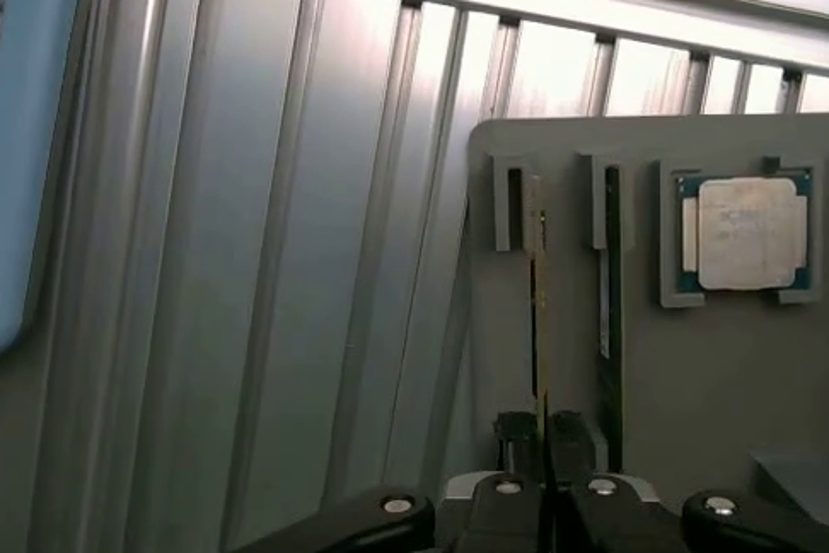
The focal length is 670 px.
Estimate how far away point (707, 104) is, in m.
0.276
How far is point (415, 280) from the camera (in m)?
0.277
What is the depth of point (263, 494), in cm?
27.9
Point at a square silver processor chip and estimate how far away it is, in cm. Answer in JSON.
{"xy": [744, 222], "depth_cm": 25.9}
